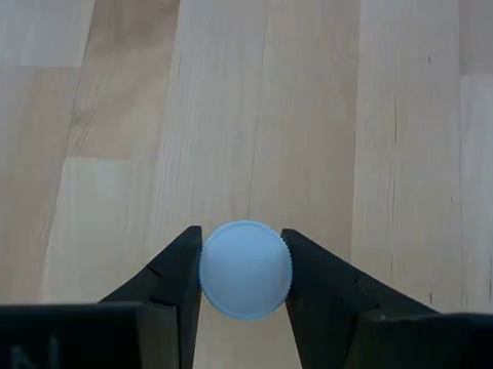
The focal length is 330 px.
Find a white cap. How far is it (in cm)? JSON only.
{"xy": [245, 264], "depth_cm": 8.9}
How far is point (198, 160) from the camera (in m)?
0.159
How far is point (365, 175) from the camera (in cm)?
15.1
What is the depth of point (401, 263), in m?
0.143
